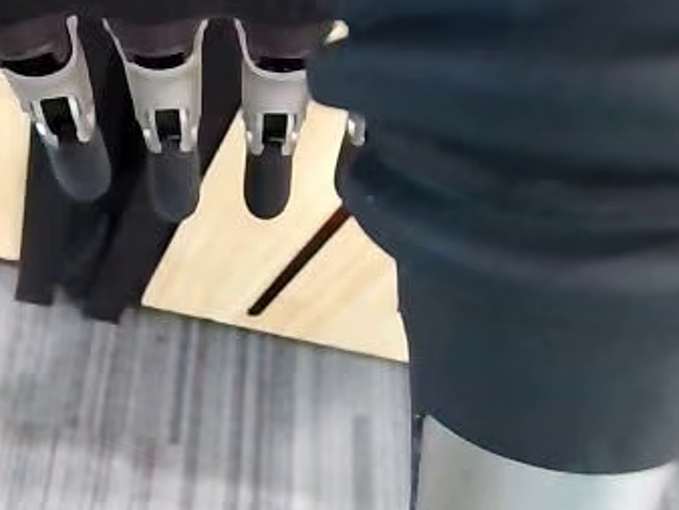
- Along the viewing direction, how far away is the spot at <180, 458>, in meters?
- around 0.68 m
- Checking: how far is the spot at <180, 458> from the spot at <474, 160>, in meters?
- around 0.69 m
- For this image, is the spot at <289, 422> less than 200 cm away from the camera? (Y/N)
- Y
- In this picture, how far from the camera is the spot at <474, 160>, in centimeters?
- around 7 cm
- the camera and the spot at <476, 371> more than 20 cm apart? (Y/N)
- N
